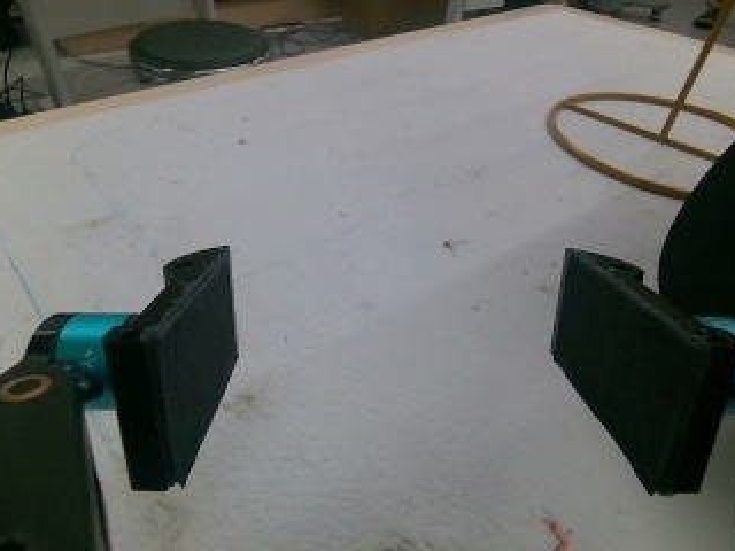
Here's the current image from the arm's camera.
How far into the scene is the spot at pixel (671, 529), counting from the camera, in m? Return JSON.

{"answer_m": 0.154}

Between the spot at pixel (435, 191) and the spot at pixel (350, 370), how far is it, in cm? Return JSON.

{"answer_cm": 14.6}

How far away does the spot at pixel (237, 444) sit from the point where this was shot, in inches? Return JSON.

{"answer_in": 6.5}

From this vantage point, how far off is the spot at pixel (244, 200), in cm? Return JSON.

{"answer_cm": 27.6}

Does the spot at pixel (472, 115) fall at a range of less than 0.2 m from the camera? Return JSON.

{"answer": false}

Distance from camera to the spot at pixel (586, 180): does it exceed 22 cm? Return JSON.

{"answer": true}

